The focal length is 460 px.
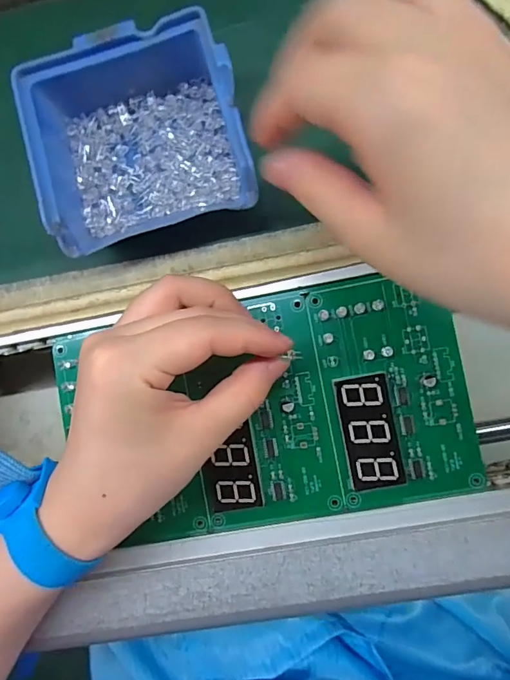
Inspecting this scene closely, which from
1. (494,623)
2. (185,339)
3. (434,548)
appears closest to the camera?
(185,339)

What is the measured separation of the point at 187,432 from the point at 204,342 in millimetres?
40

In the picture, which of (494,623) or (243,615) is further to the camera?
(494,623)

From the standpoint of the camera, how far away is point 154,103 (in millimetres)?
255

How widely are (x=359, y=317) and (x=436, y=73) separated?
15.1 cm

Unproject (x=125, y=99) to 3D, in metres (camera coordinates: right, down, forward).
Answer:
(-0.072, -0.134, 0.255)

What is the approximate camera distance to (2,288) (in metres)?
0.262

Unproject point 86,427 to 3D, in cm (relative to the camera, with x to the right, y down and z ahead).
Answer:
(-6.8, 3.5, 18.4)

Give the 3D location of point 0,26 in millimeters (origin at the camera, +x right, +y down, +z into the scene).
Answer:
(-155, -191, 280)

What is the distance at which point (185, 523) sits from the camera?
0.262 metres

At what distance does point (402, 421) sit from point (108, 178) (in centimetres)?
21.2

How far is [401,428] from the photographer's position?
25.3 centimetres

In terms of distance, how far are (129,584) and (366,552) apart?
12.9cm

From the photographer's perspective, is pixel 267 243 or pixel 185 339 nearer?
pixel 185 339

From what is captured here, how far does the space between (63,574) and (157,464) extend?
2.57 inches

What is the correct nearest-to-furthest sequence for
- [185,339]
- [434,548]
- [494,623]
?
1. [185,339]
2. [434,548]
3. [494,623]

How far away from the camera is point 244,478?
25.1 cm

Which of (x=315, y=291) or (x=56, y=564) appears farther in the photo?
(x=315, y=291)

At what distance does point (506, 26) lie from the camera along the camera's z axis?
0.246 metres

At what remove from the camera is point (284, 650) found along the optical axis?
343 millimetres

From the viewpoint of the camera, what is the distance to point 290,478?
257 millimetres

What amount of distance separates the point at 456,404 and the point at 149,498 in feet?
0.553

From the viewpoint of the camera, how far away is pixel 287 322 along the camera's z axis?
0.261m
